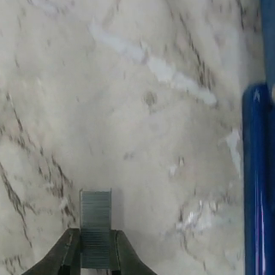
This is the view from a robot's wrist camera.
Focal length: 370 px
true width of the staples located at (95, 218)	0.013 m
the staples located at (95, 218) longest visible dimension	0.033 m
